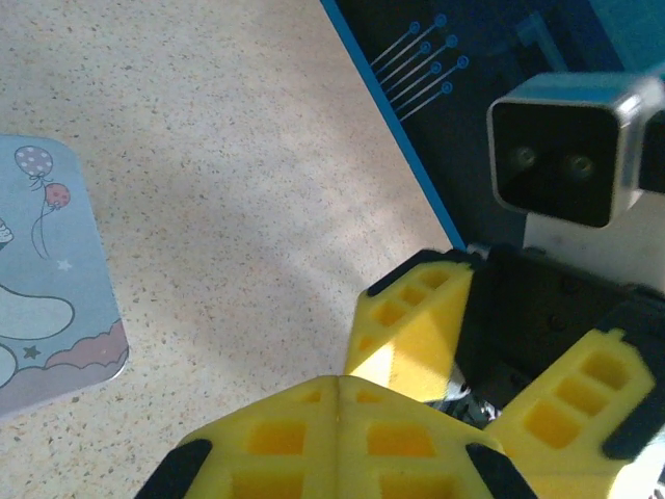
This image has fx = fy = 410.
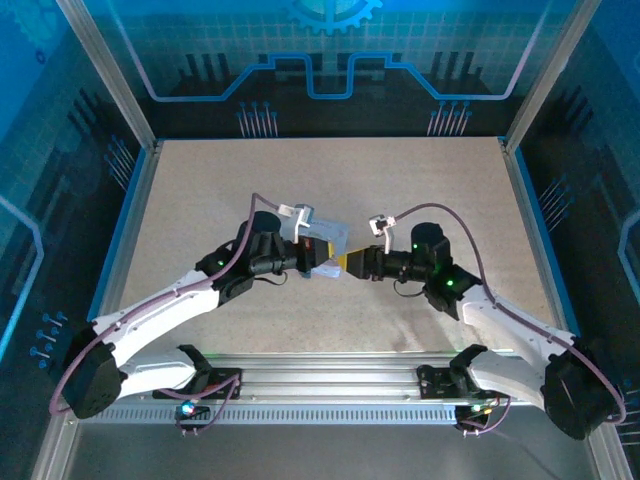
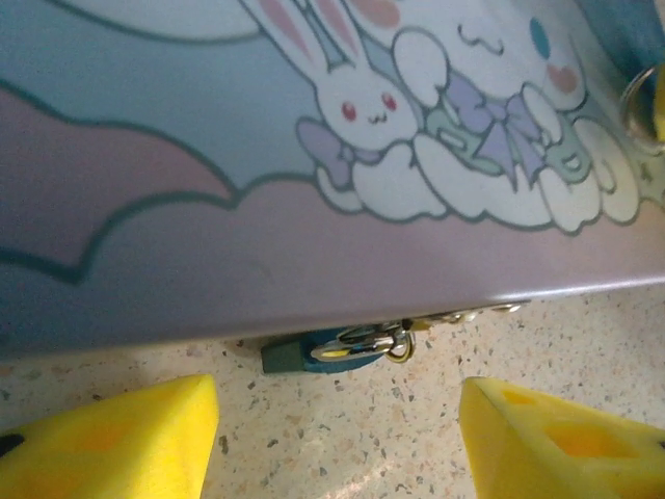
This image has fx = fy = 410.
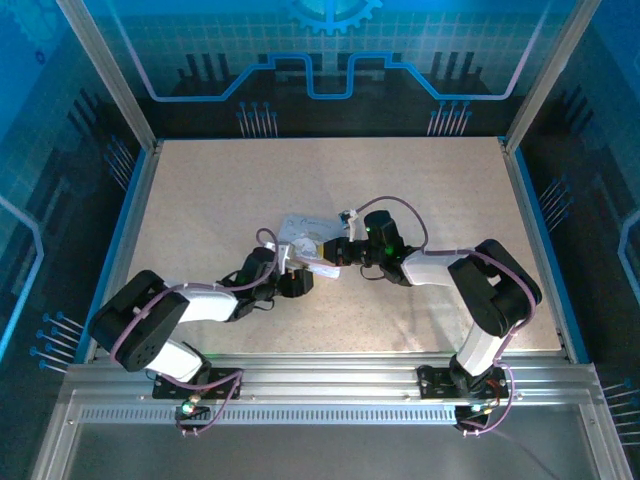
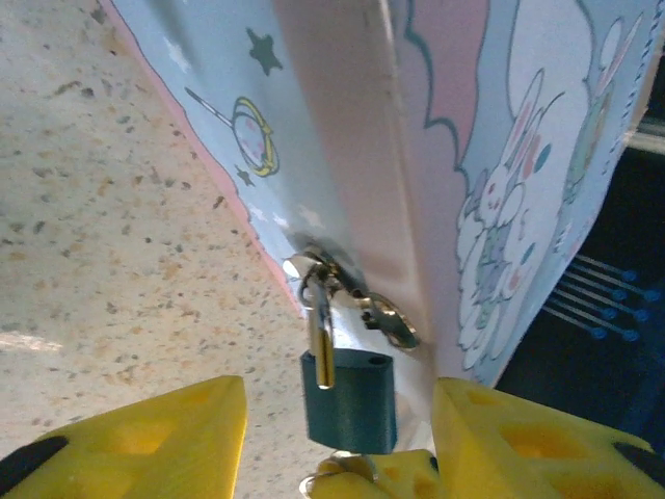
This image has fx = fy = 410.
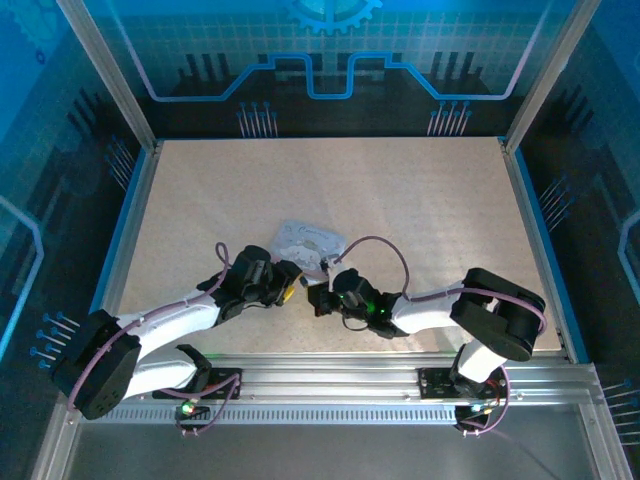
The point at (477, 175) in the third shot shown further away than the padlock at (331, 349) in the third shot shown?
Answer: no
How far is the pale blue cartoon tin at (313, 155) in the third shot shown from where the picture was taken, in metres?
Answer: Roughly 0.041m.
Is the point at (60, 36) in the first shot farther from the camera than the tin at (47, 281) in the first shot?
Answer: yes
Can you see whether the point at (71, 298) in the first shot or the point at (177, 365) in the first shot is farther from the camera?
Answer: The point at (177, 365) in the first shot.
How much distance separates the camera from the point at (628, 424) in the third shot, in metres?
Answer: About 0.068m.
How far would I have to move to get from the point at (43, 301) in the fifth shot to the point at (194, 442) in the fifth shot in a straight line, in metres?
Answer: I get 0.061m.
